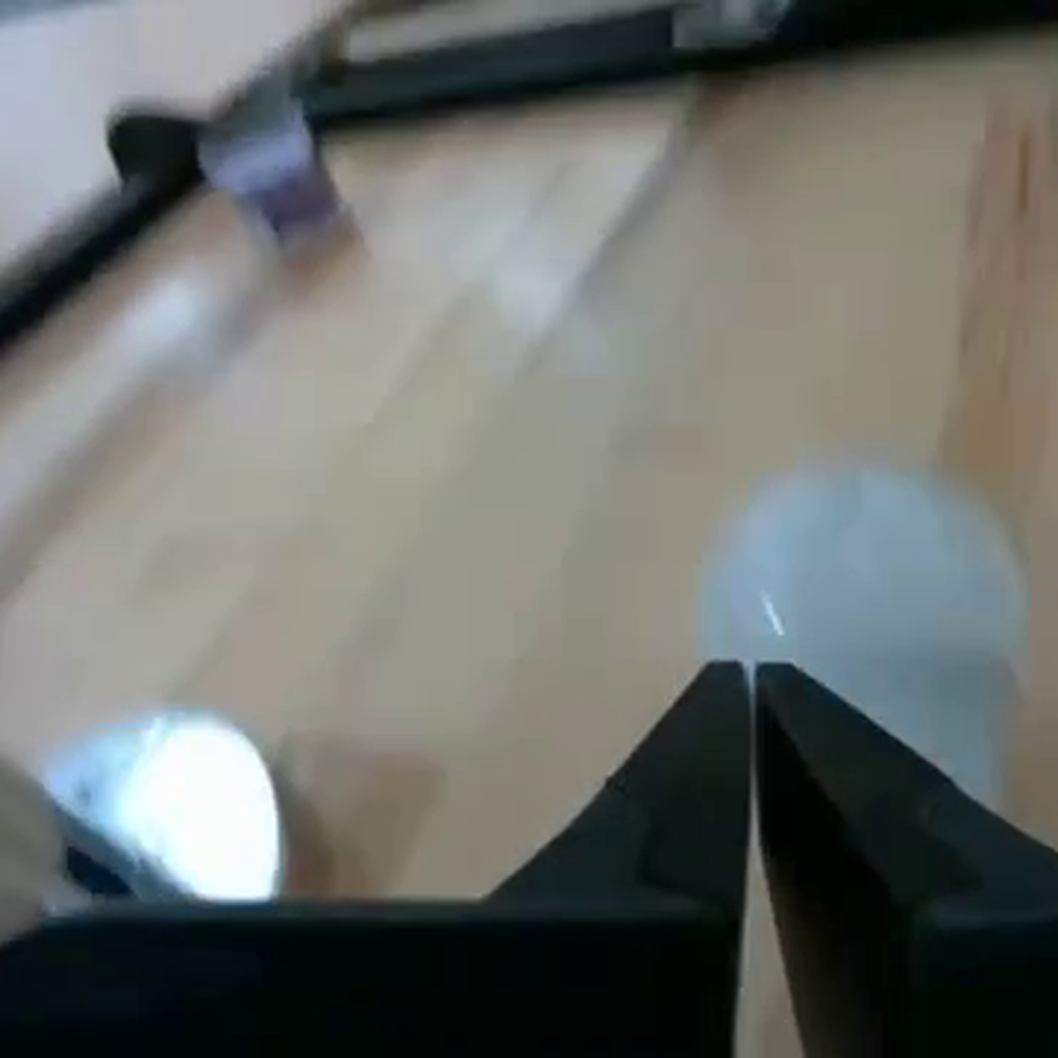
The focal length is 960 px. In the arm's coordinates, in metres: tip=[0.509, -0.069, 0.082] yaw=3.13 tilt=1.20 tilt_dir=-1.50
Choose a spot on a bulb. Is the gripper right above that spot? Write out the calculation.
Bulb: at (871, 601)
Going straight down, the gripper lands at: (823, 985)
Offset right in the image ≈ 0.018 m
Offset up in the image ≈ 0.039 m
Image right, in the arm's axes = (cos(yaw), sin(yaw)) = (cos(3.13), sin(3.13)) = (-1.000, 0.012)
Image up, in the arm's axes = (-sin(yaw), cos(yaw)) = (-0.012, -1.000)
Move = offset right · image right + offset up · image up = 0.018 · (-1.000, 0.012) + 0.039 · (-0.012, -1.000) = (-0.018, -0.039) m
Goal = tip + move = (0.509, -0.069) + (-0.018, -0.039) = (0.491, -0.108) m
Distance to move = √((-0.018)² + (-0.039)²) = 0.043 m
Lined up (within 0.02 m)? 0.043 ≥ 0.02, so no
